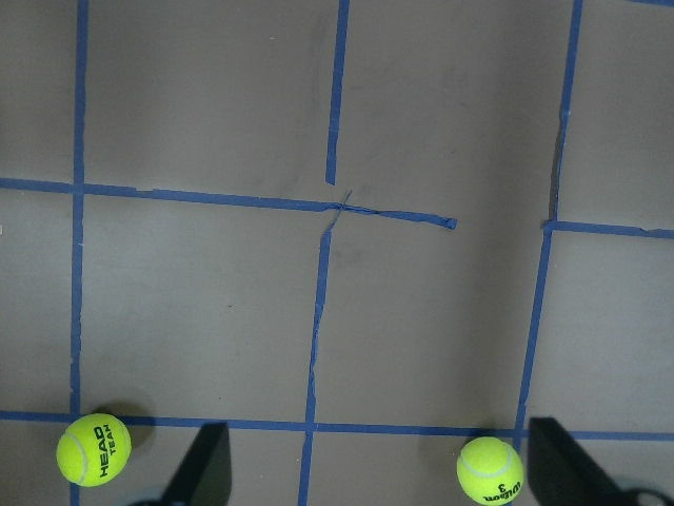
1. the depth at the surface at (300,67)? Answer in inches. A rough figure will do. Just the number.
19
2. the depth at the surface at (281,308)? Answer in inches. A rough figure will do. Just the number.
20
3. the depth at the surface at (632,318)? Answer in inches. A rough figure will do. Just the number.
21
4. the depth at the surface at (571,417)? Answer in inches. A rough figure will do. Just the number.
22
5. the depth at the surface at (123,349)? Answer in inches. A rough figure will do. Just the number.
20
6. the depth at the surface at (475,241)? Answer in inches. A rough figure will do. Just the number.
20
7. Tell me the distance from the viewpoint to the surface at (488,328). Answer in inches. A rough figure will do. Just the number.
21
